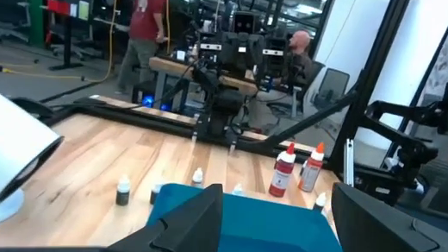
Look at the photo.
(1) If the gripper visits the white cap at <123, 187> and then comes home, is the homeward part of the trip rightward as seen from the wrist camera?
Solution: yes
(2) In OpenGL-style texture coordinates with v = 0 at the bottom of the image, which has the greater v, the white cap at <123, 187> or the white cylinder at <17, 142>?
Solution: the white cylinder
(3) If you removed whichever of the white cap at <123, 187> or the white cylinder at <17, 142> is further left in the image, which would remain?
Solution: the white cap
